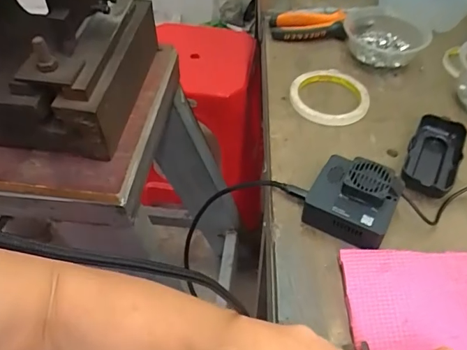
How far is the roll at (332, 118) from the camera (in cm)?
53.9
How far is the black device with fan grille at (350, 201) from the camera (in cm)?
40.5
